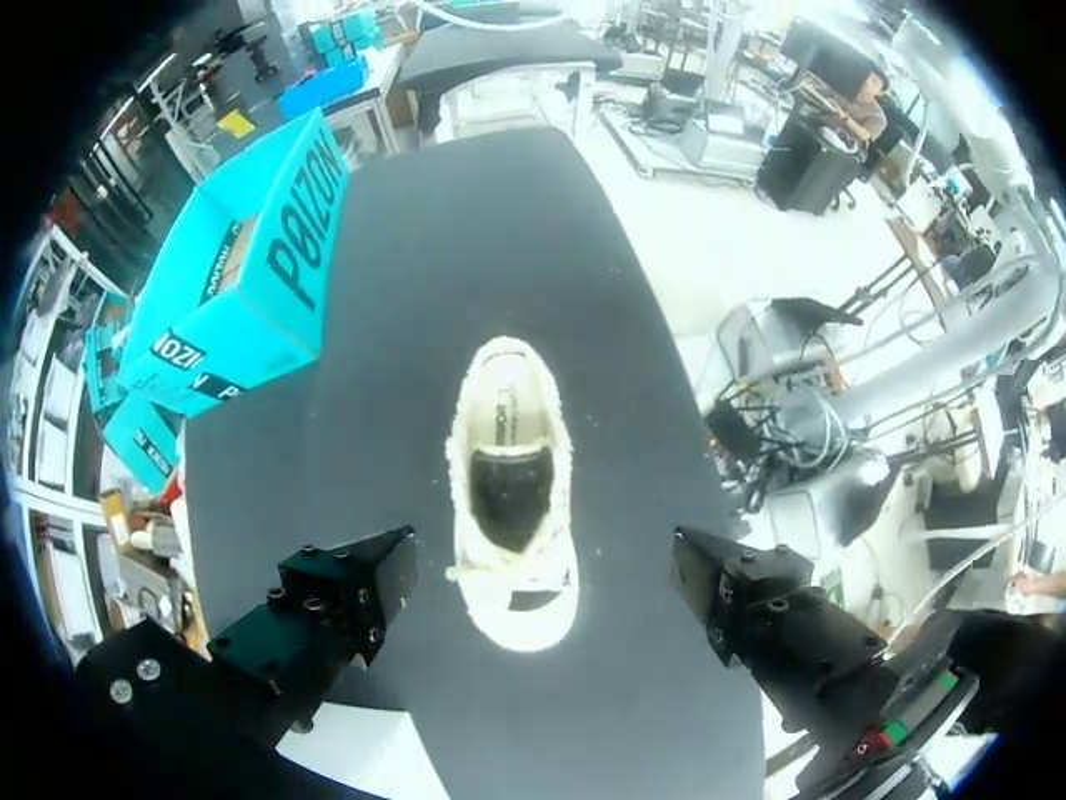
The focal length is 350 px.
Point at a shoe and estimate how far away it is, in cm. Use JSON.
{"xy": [497, 420], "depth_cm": 30.3}
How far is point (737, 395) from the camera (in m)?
0.989
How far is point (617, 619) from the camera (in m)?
0.275
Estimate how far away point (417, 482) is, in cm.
31.0
